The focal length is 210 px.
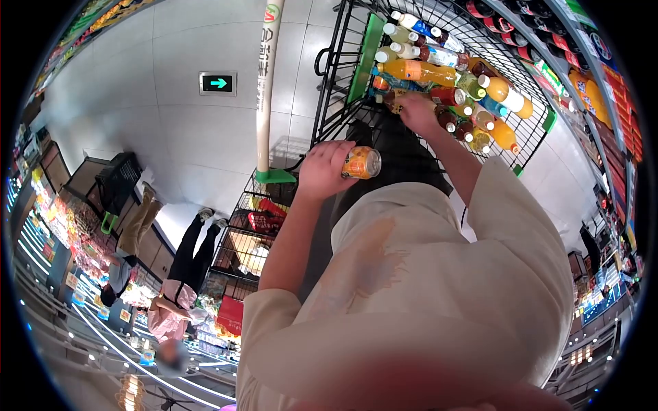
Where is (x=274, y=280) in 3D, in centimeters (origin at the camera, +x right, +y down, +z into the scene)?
(-11.4, 14.6, 40.1)

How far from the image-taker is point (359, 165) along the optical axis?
381 mm

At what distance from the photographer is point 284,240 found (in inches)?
16.24

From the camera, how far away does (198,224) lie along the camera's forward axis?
6.602 ft

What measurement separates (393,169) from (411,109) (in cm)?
18.5

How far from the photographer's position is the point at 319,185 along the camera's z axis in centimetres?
41.0

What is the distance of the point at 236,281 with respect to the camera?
1553mm

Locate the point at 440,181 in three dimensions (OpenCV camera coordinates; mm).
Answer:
(313, -80, 537)

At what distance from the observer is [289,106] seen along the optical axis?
1217 millimetres

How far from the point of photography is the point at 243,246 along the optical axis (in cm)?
115.4

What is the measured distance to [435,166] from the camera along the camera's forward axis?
0.555 metres

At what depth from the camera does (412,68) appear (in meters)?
0.491

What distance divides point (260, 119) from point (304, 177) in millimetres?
155

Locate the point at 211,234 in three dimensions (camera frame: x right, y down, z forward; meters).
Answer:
(-1.339, 0.284, 2.096)
